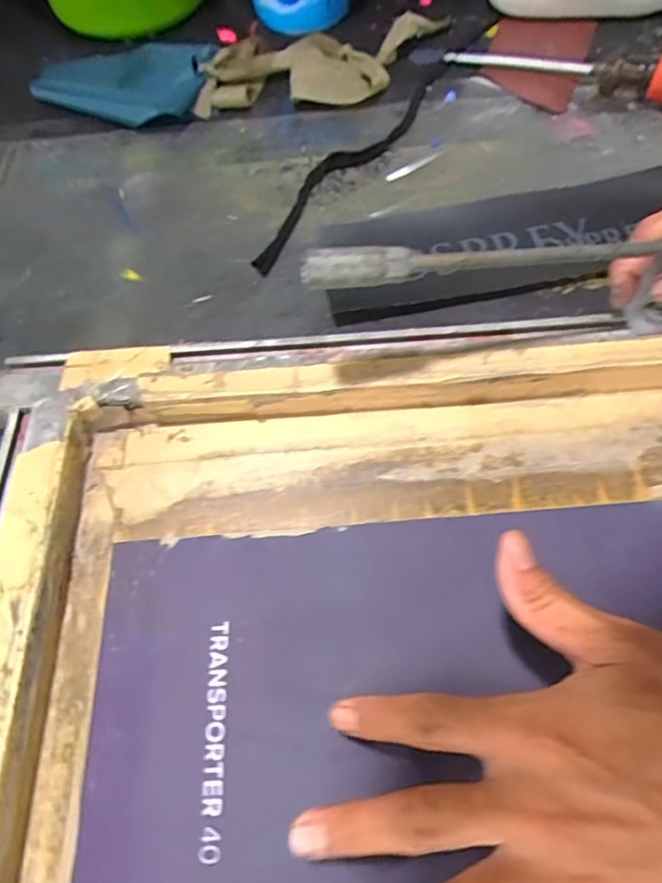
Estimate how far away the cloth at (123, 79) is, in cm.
50.1
